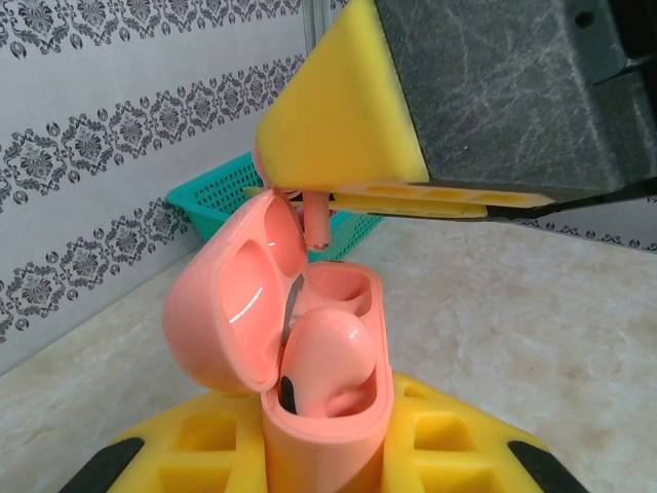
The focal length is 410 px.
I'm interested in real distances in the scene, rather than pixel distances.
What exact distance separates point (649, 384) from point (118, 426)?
50.6 cm

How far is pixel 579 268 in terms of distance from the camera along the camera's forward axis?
529 millimetres

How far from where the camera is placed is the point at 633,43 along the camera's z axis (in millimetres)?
72

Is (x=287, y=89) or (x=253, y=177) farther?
(x=253, y=177)

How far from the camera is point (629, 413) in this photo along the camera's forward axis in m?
0.355

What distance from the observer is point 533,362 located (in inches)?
16.12

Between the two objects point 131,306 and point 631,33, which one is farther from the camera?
point 131,306

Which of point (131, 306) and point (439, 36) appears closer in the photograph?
point (439, 36)

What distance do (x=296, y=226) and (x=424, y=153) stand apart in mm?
40

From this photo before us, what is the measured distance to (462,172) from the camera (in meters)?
0.070

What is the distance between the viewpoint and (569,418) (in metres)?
0.355

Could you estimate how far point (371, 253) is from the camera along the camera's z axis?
1.961ft

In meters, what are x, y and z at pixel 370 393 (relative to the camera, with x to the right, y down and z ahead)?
(0.008, 0.023, 0.064)

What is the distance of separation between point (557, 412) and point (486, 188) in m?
0.377

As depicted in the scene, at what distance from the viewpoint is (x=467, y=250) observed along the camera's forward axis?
58.4 centimetres

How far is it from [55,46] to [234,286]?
19.42 inches

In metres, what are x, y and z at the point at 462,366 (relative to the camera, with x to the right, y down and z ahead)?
(0.144, 0.119, 0.413)
